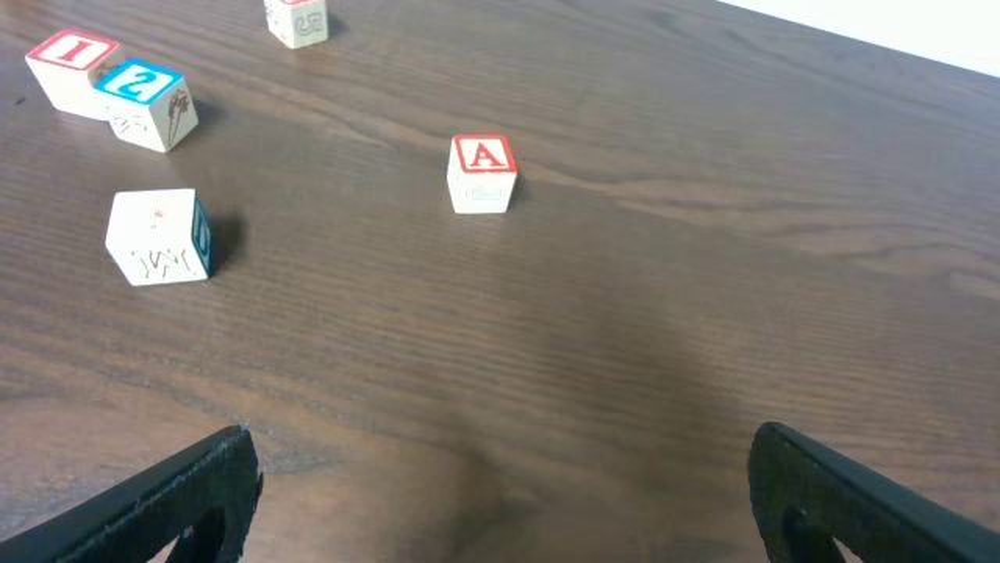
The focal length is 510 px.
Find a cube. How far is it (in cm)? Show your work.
Location: (144, 91)
Opposite edges: (109, 122), (186, 88)
Size in the image = √((186 - 109)² + (122 - 88)²) = 84 px
Real size ≈ 4.1 cm
Depth = focal length · real size / size in the image = 510 · 4.1 / 84 = 24.9 cm
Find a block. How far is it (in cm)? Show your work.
Location: (158, 241)
Opposite edges: (155, 191), (161, 283)
Size in the image = √((161 - 155)² + (283 - 191)²) = 92 px
Real size ≈ 3.9 cm
Depth = focal length · real size / size in the image = 510 · 3.9 / 92 = 21.6 cm
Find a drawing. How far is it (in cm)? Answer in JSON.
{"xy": [178, 100], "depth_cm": 26.0}
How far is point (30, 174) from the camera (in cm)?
24.2
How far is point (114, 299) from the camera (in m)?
0.213
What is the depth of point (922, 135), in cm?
42.8
